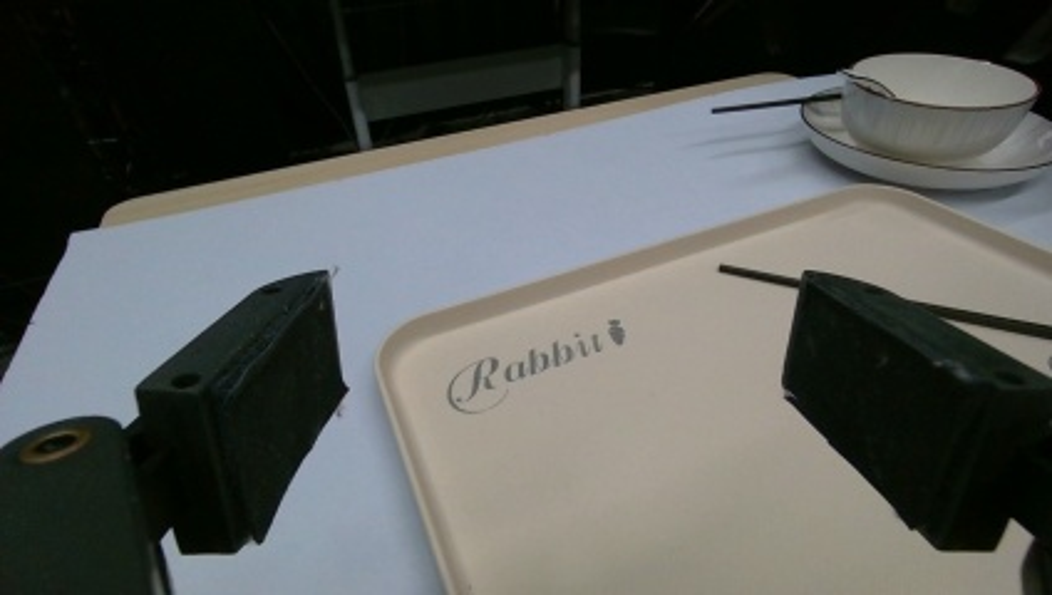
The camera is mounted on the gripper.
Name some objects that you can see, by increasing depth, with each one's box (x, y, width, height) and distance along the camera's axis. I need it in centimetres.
- beige plastic tray: [377, 186, 675, 409], 24.2 cm
- dark chopstick: [720, 265, 332, 75], 29.0 cm
- white bowl: [844, 55, 198, 106], 35.0 cm
- white saucer: [801, 99, 251, 92], 41.4 cm

